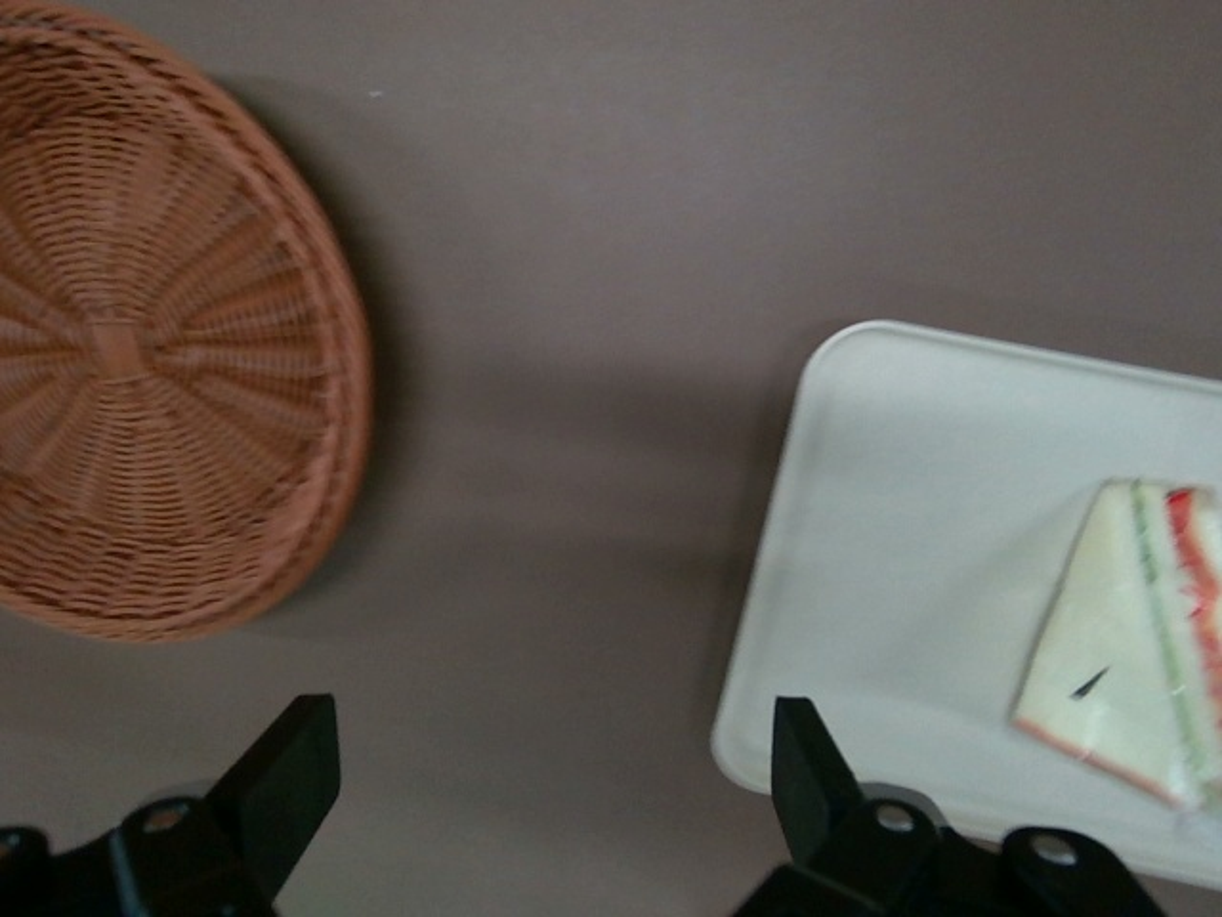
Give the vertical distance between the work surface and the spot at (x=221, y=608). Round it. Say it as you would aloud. five centimetres
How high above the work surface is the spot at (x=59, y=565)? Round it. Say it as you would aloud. three centimetres
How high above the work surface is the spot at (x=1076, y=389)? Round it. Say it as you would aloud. zero centimetres
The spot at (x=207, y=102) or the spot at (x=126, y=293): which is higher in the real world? the spot at (x=207, y=102)
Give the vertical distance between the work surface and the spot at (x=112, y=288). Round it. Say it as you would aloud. two centimetres
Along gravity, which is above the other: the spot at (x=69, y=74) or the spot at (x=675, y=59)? the spot at (x=69, y=74)
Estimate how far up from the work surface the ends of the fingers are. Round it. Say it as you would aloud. twenty-three centimetres
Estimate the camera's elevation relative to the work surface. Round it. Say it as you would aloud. thirty-seven centimetres
